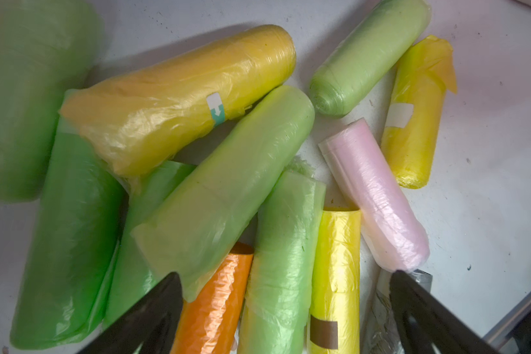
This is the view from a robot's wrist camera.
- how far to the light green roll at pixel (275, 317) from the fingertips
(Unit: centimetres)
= 7.8
